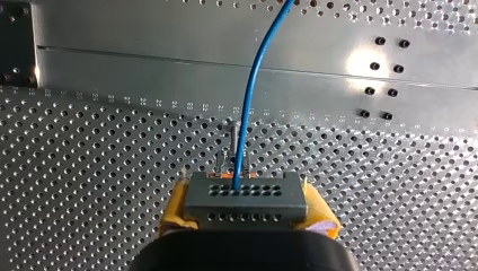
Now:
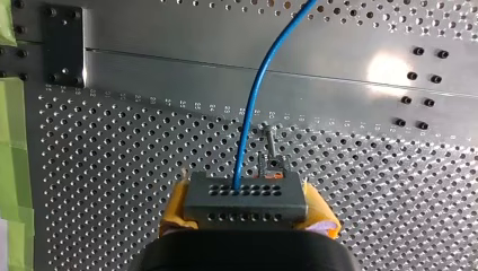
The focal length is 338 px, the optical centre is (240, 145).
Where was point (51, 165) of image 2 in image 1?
[7, 170]
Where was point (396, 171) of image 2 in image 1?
[362, 162]
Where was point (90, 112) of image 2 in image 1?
[46, 113]
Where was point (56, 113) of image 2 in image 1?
[10, 115]
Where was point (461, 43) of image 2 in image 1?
[422, 32]
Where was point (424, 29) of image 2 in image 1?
[385, 19]
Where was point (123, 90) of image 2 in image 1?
[79, 89]
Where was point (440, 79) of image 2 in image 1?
[402, 69]
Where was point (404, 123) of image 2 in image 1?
[368, 114]
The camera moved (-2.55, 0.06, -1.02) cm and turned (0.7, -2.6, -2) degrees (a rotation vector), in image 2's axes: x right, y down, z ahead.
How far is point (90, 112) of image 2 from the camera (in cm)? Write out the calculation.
Same point in image 1: (46, 113)
Lens distortion: small
Without the rotation = (46, 113) rotated by (-0.7, 2.6, 2) degrees = (67, 112)
Parallax in x = 67 − 90 = -23 px
Pixels from centre = 67 − 240 = -173 px
Depth = (focal length × move right − pixels from centre × move ahead) / parallax = (338 × (-2.55) − (-173) × (-1.02)) / (-23) = (-861.9 − 176.46) / (-23) = -1038.36 / (-23) = 45.1 cm
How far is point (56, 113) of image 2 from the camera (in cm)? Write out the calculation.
Same point in image 1: (10, 115)
Lens distortion: small
Without the rotation = (10, 115) rotated by (-0.7, 2.6, 2) degrees = (33, 112)
Parallax in x = 33 − 56 = -23 px
Pixels from centre = 33 − 240 = -207 px
Depth = (focal length × move right − pixels from centre × move ahead) / parallax = (338 × (-2.55) − (-207) × (-1.02)) / (-23) = (-861.9 − 211.14) / (-23) = -1073.04 / (-23) = 46.7 cm
